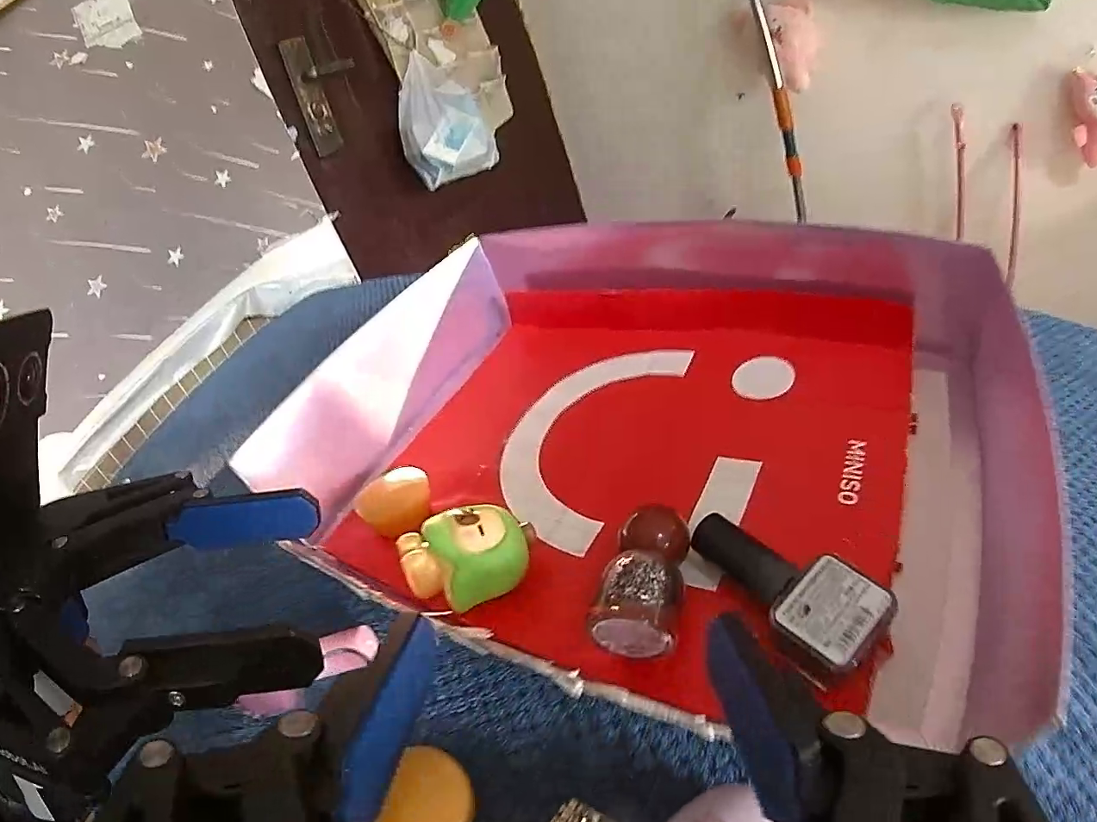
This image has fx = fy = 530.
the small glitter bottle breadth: 0.027 m
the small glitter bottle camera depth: 0.157 m
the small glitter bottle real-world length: 0.054 m
